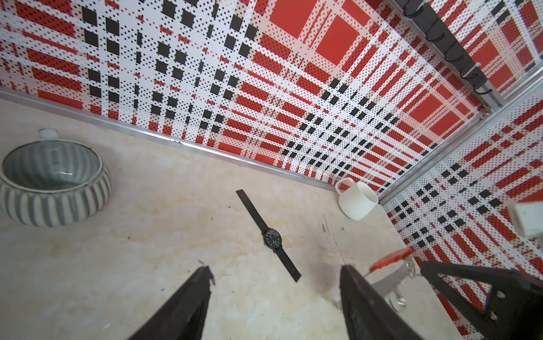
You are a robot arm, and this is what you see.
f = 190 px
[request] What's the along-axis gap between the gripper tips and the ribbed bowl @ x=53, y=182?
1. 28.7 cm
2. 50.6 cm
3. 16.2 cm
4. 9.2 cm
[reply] 3
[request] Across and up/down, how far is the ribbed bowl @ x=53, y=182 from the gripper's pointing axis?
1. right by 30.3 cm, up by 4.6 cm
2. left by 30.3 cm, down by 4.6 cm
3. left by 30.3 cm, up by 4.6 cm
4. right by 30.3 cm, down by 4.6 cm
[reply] 2
